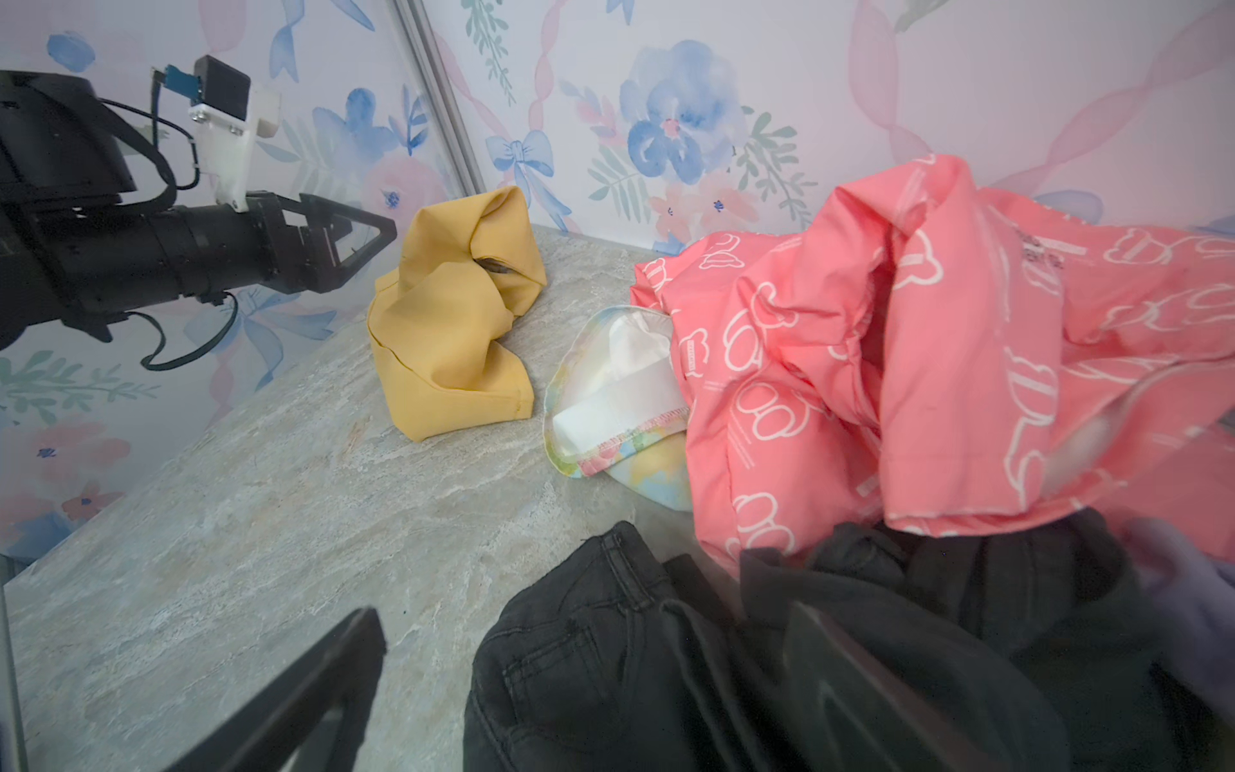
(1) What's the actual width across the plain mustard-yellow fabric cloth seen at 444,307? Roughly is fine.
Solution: around 20 centimetres
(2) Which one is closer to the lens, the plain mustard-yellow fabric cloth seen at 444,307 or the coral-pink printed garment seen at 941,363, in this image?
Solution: the coral-pink printed garment
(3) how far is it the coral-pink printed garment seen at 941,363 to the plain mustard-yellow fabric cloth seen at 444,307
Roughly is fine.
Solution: around 41 centimetres
